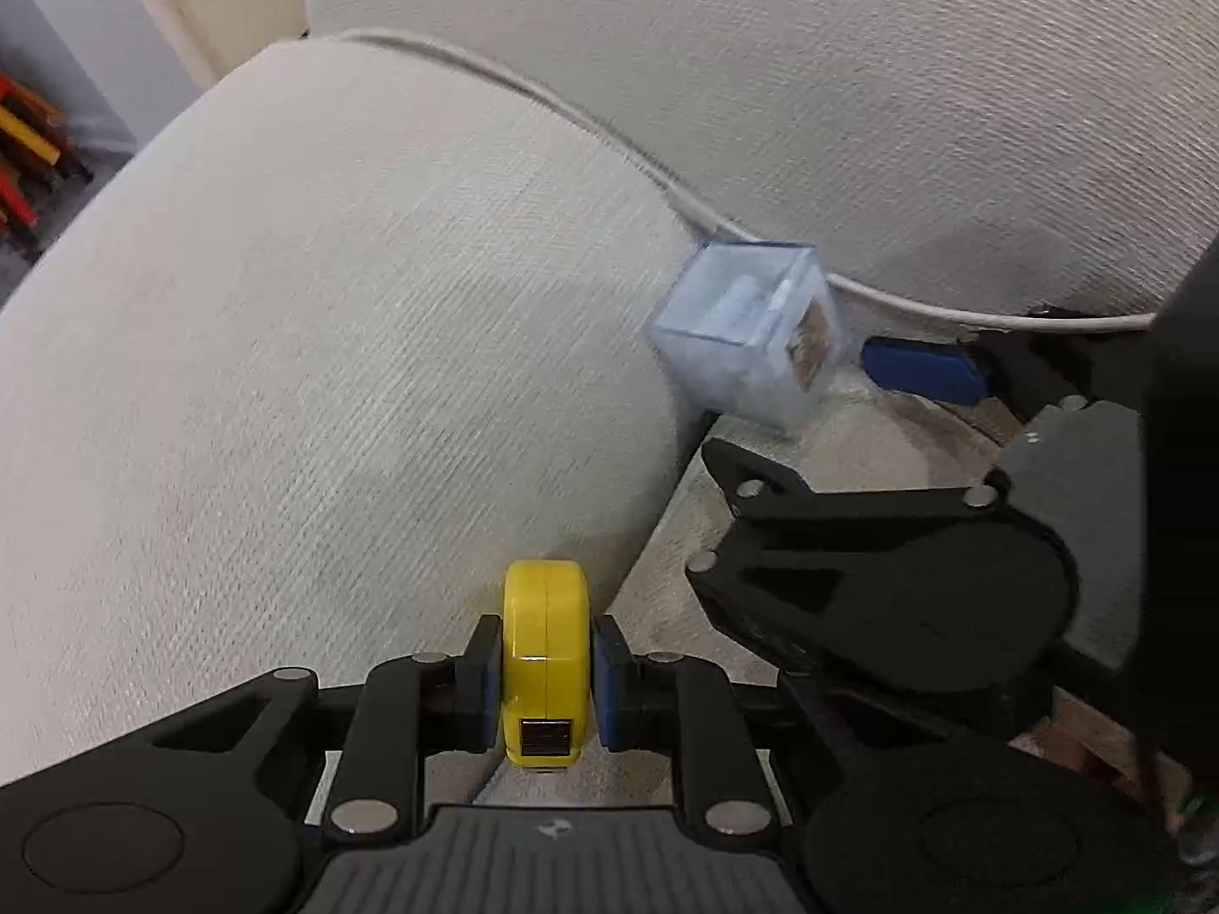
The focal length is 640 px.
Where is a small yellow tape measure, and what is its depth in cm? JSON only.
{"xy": [545, 662], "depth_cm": 12.1}
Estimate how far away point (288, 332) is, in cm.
16.2
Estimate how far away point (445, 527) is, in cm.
16.7
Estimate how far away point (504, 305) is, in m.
0.17
